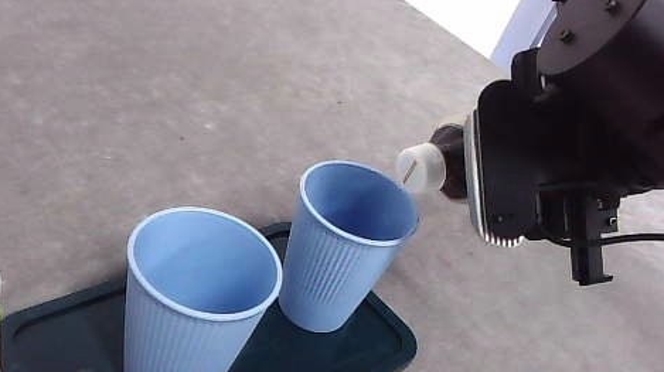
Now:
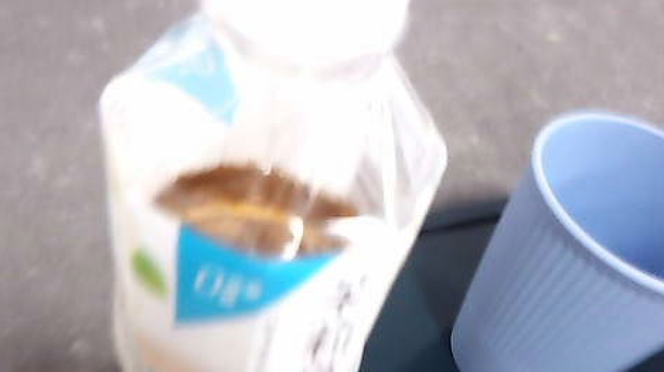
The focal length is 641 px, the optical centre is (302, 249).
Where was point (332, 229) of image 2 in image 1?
out of view
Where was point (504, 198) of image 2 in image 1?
hidden
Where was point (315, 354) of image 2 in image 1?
out of view
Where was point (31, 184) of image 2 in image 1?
out of view
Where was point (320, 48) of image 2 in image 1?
out of view
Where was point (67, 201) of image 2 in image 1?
out of view
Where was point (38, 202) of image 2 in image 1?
out of view
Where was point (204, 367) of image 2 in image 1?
out of view
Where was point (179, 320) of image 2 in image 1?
out of view
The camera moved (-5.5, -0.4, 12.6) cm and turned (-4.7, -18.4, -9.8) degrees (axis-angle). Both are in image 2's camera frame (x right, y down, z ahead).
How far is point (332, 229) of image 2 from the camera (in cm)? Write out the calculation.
Same point in image 1: out of view, so can't triangulate
Estimated depth ≈ 10.5 cm
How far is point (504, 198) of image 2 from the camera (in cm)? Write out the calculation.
Same point in image 1: hidden, so can't triangulate
Estimated depth ≈ 37.2 cm
